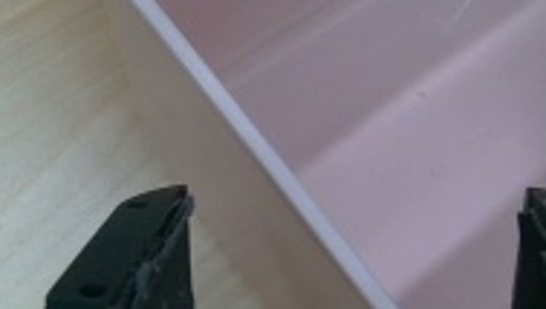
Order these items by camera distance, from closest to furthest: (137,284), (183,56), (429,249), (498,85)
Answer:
(137,284) → (183,56) → (429,249) → (498,85)

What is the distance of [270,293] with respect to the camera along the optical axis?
0.193 meters

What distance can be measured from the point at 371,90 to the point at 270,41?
4.2 cm

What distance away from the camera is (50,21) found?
0.236m

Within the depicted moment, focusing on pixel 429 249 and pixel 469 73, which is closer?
pixel 429 249

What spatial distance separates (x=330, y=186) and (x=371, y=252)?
1.08 inches

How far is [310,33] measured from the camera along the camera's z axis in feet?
0.792

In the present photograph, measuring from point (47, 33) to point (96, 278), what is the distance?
7.14 inches

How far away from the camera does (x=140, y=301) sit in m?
0.075

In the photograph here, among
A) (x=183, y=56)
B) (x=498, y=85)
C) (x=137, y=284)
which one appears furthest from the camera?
(x=498, y=85)

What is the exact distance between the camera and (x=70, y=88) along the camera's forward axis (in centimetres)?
22.8

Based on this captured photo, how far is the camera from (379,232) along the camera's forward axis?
0.217 meters

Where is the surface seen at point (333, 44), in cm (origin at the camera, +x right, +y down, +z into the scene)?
(2.3, -4.1, 24.1)

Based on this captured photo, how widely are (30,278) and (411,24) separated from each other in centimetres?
16.6

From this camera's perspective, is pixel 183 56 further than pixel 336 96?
No

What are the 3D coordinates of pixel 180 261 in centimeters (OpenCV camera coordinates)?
(-1.3, 1.6, 9.2)

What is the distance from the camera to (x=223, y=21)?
22.4 centimetres

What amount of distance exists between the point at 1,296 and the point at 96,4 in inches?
4.33

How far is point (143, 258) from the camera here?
0.080m

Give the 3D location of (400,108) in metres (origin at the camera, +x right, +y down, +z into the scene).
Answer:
(0.048, -0.017, 0.234)

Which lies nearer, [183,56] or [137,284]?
[137,284]

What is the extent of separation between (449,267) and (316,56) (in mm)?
92

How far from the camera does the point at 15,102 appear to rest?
0.737 ft
